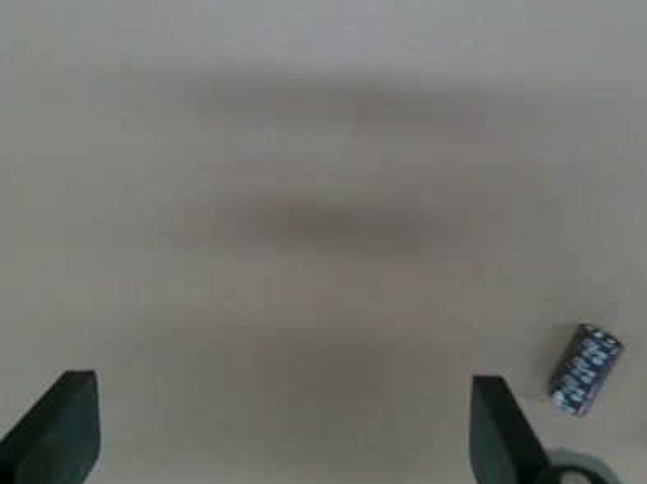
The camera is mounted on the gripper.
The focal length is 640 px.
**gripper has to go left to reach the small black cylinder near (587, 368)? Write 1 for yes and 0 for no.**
0

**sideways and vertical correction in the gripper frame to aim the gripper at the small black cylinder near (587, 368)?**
right 19.7 cm and down 12.4 cm

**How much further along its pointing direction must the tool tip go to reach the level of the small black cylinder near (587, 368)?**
~27.8 cm

